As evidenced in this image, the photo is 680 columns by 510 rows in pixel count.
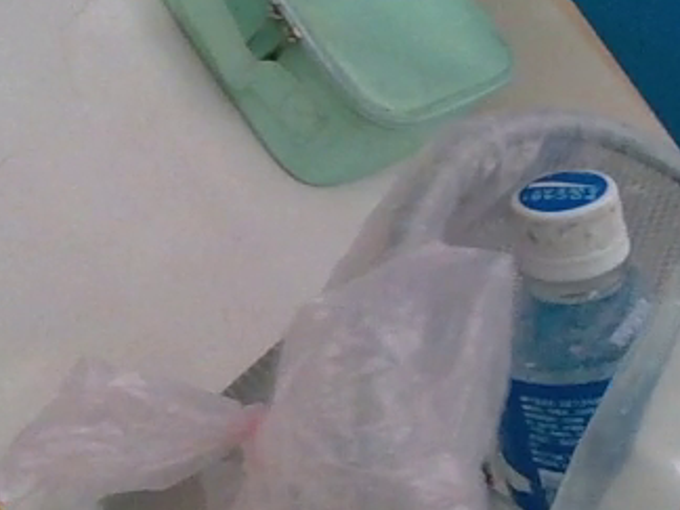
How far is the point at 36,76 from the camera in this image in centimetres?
47.9

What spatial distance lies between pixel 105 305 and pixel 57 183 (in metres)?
0.08

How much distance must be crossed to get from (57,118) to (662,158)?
0.35 m

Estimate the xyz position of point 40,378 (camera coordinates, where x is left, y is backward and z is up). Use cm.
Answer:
(14.4, -39.5, -5.9)

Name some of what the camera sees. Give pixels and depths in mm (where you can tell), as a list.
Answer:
- held bottle [567, 343]: 233 mm
- thin plastic bag liner [370, 469]

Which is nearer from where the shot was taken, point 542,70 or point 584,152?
point 584,152

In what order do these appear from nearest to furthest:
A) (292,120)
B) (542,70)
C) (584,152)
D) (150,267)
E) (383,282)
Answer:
(383,282)
(584,152)
(150,267)
(292,120)
(542,70)

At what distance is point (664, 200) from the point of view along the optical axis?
0.26m

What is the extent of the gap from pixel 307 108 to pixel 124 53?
124 millimetres

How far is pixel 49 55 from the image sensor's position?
1.616 feet

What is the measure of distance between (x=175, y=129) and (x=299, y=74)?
0.285ft

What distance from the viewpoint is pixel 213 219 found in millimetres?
511

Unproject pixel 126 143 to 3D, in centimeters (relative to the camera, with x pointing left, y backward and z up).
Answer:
(12.9, -49.7, 6.8)

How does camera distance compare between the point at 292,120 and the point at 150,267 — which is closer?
the point at 150,267

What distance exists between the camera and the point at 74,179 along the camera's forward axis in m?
0.46

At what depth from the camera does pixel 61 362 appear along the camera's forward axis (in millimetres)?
405

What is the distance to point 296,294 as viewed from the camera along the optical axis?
20.59 inches

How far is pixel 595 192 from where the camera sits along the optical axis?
22.4 cm
